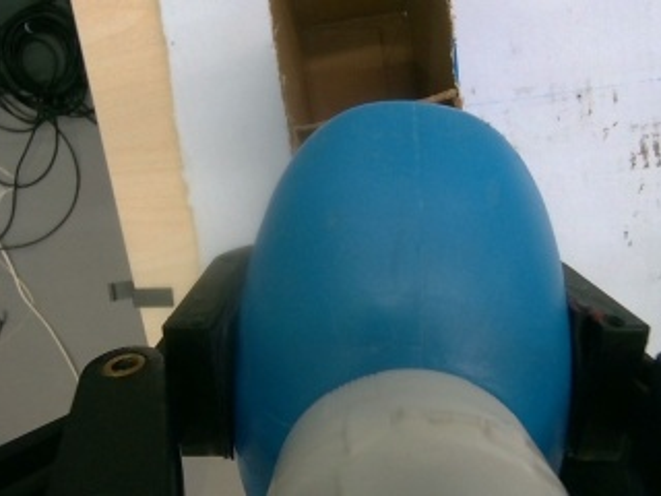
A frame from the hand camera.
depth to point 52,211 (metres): 1.164
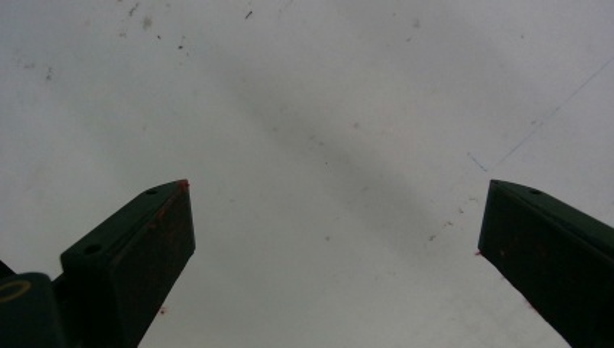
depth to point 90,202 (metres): 0.286
